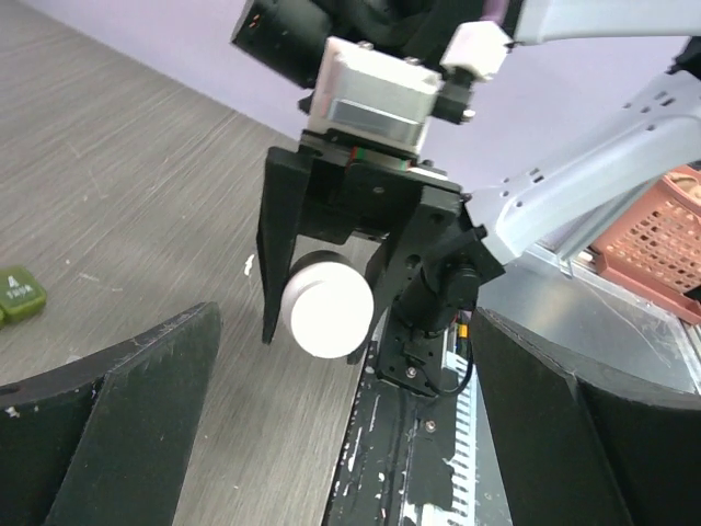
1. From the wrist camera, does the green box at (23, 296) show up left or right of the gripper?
left
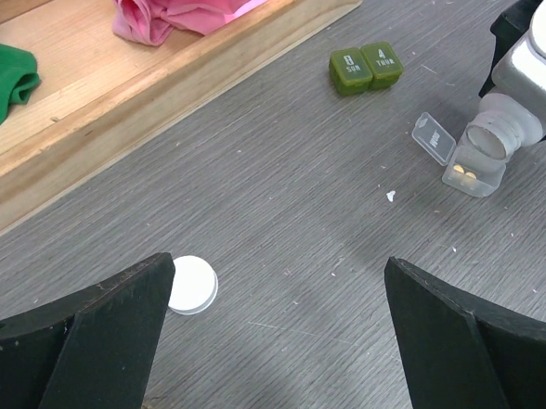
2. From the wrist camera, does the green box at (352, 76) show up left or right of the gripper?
right
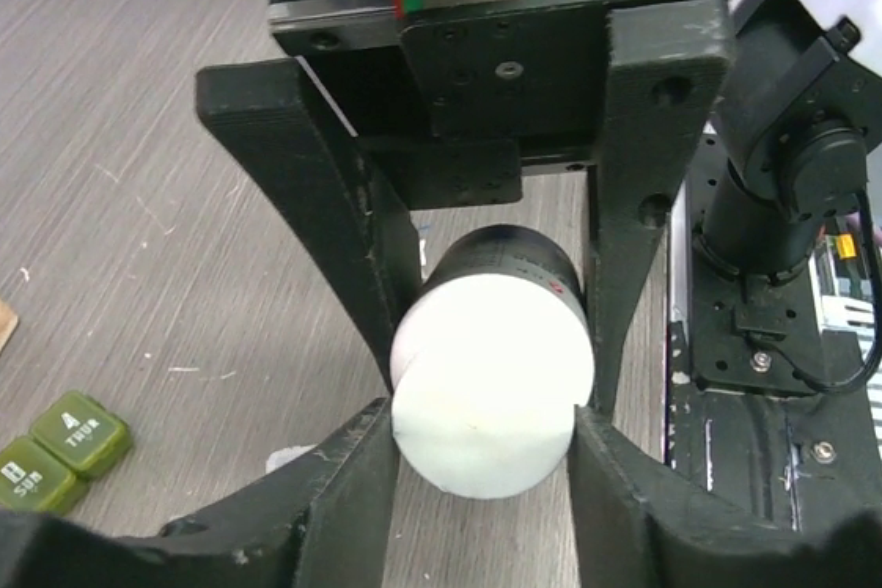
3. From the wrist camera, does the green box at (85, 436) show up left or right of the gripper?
left
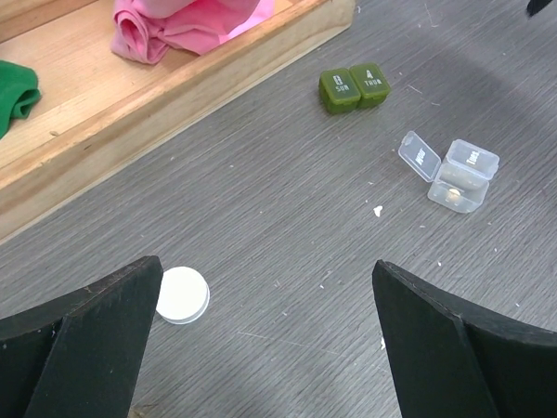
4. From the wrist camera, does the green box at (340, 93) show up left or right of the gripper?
right
